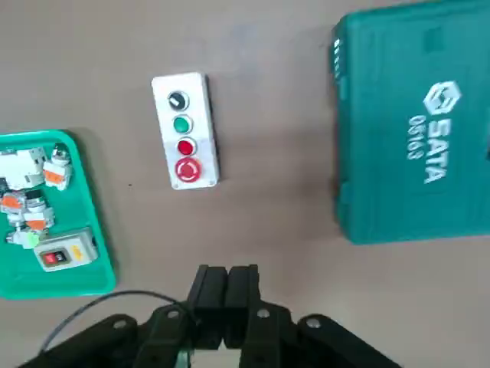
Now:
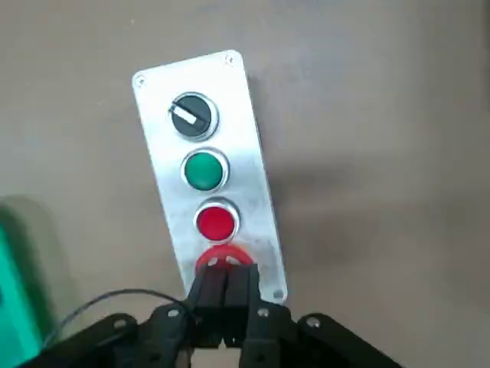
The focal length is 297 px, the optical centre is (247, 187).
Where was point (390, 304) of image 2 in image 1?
[273, 201]
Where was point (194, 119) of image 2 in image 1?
[178, 103]
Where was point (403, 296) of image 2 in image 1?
[280, 198]
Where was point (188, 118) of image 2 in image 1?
[176, 103]
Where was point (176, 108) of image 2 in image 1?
[171, 98]
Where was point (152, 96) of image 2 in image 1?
[160, 90]
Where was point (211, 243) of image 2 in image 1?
[182, 157]
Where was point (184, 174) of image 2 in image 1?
[172, 126]
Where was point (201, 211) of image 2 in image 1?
[179, 142]
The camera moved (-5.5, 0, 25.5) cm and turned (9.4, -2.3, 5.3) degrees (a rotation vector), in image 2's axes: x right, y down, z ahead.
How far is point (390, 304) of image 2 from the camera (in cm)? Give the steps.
In image 1: (273, 201)
Lens distortion: small
Corrected for the turn = (273, 201) rotated by (-9.4, 2.3, -5.3) degrees = (289, 248)
Shift in x = 289 - 390 = -101 px
Pixels from centre = 289 - 247 = 42 px
Depth = (focal length · move right - pixels from centre · move ahead) / shift = (297 · (-5.5) - 42 · 25.5) / (-101) = (-1633.5 - 1071) / (-101) = -2704.5 / (-101) = 26.8 cm
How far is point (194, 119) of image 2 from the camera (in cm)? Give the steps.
In image 1: (178, 103)
Lens distortion: small
Corrected for the turn = (178, 103) rotated by (-9.4, 2.3, -5.3) degrees = (187, 160)
Shift in y = 160 - 119 = 41 px
Pixels from centre = 160 - 187 = -27 px
Depth = (focal length · move down - pixels from centre · move ahead) / shift = (297 · 0 - (-27) · 25.5) / 41 = (0 - (-688.5)) / 41 = 688.5 / 41 = 16.8 cm
